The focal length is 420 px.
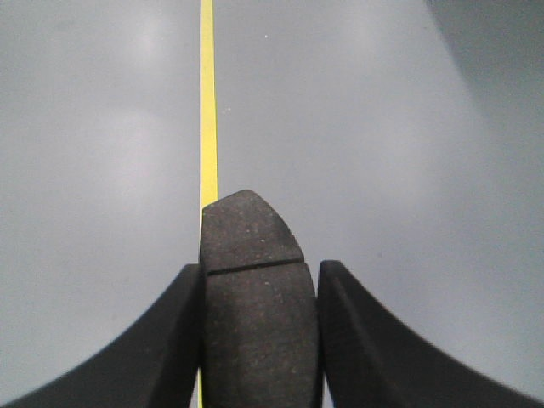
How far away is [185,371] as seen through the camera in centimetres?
9.1

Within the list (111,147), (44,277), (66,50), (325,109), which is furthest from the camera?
(66,50)

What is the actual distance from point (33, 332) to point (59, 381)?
3.883 feet

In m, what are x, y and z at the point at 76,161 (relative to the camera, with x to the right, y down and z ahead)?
(-0.609, -0.078, 1.373)

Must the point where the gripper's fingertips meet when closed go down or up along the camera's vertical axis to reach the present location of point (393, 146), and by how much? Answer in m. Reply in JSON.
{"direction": "up", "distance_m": 0.162}

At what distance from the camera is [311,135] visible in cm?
145.9

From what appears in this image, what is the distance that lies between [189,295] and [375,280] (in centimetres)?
97.2

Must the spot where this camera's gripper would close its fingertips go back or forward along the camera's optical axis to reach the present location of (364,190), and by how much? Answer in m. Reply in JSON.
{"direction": "forward", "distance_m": 0.962}

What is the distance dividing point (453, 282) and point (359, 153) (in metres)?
0.54

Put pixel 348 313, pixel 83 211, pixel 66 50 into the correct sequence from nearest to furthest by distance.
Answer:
pixel 348 313, pixel 83 211, pixel 66 50

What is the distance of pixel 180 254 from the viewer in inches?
46.68

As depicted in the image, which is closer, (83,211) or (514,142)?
(83,211)

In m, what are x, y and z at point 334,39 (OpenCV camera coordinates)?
(0.177, -0.366, 1.047)

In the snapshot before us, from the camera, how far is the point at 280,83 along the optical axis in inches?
63.25

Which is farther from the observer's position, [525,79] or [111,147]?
[525,79]

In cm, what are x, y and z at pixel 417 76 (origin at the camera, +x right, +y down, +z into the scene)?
(60.1, -42.8, 163.8)

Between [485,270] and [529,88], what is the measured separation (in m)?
0.83

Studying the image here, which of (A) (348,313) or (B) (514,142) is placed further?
(B) (514,142)

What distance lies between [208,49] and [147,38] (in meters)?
0.24

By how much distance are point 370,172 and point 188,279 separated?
4.102 feet

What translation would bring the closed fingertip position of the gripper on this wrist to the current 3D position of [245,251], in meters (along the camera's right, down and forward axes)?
(-0.006, -0.011, 0.002)

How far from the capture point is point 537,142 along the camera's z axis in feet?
4.79

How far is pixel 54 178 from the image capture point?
133.3 centimetres

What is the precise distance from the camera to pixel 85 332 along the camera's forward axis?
106.0 cm

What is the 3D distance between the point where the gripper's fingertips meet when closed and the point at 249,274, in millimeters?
8

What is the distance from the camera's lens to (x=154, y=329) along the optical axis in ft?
0.27

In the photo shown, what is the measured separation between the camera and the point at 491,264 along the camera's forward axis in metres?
1.20
